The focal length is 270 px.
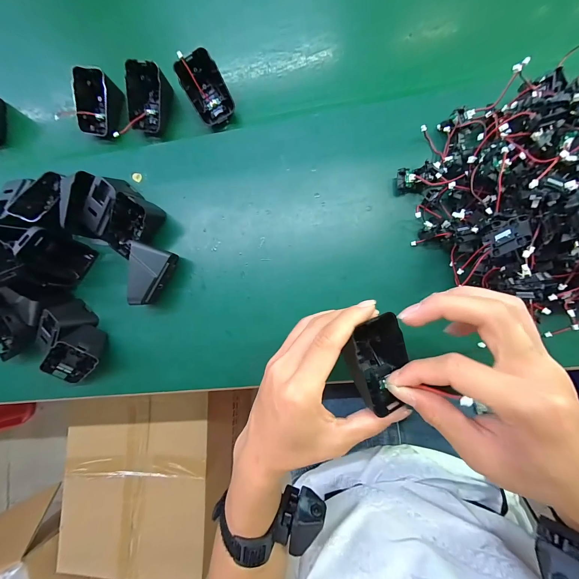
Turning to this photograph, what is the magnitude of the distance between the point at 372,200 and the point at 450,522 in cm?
34.6

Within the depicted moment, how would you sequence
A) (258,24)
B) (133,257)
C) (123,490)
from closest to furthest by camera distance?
1. (133,257)
2. (123,490)
3. (258,24)

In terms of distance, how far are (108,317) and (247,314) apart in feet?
0.567

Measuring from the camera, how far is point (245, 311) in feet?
1.000

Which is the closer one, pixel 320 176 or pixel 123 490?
pixel 320 176

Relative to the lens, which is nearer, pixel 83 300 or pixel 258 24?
pixel 83 300

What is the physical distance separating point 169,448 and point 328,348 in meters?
0.684

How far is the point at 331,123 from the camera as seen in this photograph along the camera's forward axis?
0.979 feet

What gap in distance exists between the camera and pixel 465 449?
0.165m

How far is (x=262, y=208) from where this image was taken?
0.306 meters

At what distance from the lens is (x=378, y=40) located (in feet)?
2.521

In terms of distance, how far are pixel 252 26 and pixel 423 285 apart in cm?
86.0

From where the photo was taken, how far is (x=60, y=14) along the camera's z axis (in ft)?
1.754

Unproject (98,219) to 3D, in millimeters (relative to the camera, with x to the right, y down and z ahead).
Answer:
(-211, -77, 298)

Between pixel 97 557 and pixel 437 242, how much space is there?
99.3 cm

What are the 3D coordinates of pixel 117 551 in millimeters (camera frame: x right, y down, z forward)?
(-408, 621, 638)

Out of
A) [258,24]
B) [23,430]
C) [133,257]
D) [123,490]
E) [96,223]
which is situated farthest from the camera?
[23,430]

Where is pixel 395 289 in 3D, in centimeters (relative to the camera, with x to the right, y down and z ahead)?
(11.2, 0.0, 28.5)

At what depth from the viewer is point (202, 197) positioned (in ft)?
1.045

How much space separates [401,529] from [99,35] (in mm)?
1014

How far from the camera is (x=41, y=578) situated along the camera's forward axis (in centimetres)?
64.3

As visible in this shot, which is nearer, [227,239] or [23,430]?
[227,239]

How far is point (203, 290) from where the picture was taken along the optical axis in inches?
12.25
